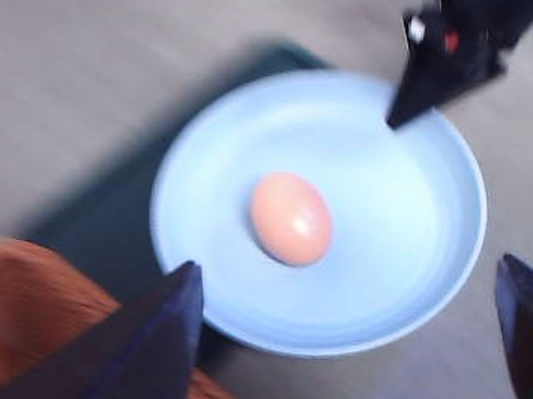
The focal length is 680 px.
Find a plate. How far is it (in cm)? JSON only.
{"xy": [403, 191], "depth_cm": 44.8}
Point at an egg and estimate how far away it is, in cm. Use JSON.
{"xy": [289, 209], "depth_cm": 40.7}
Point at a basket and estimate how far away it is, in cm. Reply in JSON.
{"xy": [8, 303], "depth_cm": 40.2}
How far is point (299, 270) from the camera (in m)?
0.408
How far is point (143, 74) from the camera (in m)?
0.574
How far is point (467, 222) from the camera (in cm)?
42.2
